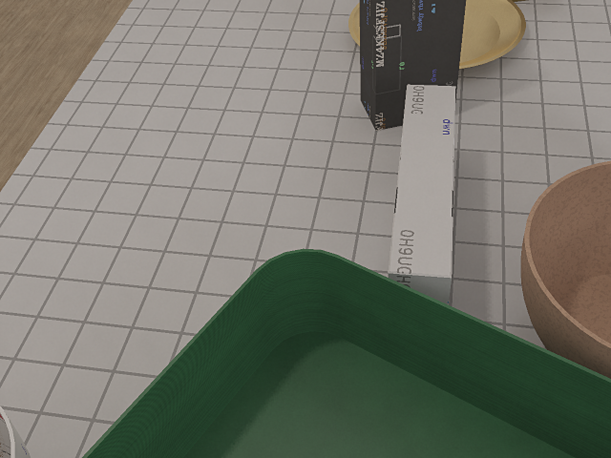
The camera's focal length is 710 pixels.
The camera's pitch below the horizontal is 46°.
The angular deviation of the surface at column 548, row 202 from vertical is 2°.
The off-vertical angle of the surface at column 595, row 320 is 90°.
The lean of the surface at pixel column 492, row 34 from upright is 90°.
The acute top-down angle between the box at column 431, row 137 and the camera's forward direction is 13°.
